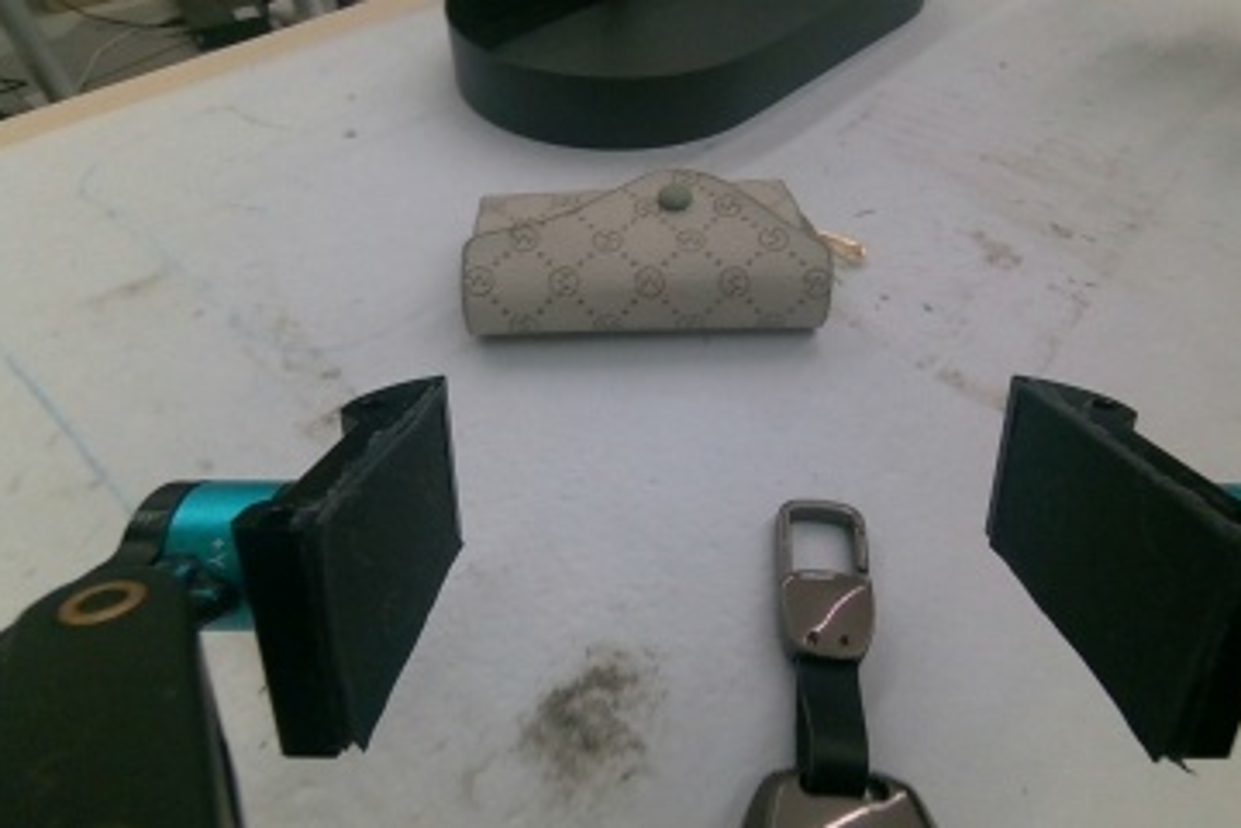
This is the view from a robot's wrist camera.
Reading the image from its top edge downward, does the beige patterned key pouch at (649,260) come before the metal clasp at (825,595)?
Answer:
yes
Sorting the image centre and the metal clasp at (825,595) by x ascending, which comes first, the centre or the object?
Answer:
the centre
